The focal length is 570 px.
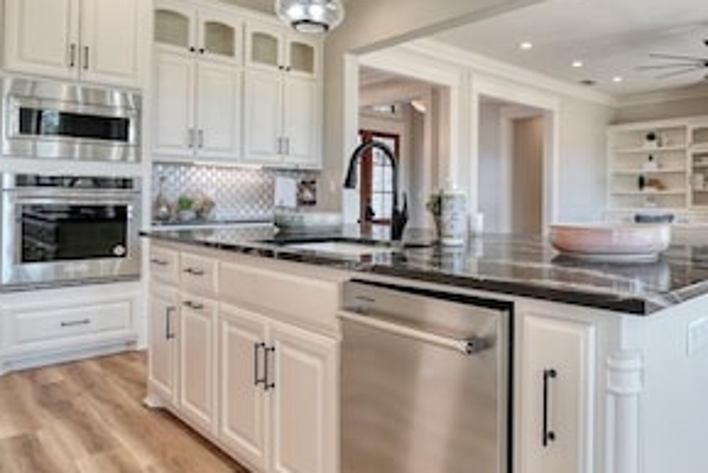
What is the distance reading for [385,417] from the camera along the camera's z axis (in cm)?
156

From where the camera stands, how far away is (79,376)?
389 centimetres

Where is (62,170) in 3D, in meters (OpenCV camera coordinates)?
(-1.73, -0.44, 4.01)

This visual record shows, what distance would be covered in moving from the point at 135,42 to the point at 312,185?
1.97 m

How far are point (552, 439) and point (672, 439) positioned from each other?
275mm

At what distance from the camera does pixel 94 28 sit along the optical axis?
13.3ft

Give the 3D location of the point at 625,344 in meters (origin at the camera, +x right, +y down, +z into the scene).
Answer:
(0.53, 0.21, 1.01)

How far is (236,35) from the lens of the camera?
4890mm

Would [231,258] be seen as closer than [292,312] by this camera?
No

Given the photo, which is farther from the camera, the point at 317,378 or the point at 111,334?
the point at 111,334

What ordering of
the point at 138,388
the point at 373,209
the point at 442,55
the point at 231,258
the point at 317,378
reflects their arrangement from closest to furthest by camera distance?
the point at 317,378
the point at 231,258
the point at 138,388
the point at 442,55
the point at 373,209

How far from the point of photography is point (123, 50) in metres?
4.17

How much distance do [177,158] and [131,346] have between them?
55.7 inches

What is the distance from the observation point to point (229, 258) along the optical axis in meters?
2.42

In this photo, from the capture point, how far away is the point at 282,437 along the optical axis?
6.81 ft

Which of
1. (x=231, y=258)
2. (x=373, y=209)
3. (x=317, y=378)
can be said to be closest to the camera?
(x=317, y=378)

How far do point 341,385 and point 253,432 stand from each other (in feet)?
2.21

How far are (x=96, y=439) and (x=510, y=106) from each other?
742 centimetres

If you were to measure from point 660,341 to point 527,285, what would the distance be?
0.29m

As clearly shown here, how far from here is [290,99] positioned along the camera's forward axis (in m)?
5.20

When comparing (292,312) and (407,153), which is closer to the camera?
(292,312)

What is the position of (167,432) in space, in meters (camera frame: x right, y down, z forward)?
(-0.79, 0.88, 2.93)

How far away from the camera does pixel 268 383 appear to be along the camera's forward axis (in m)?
2.14
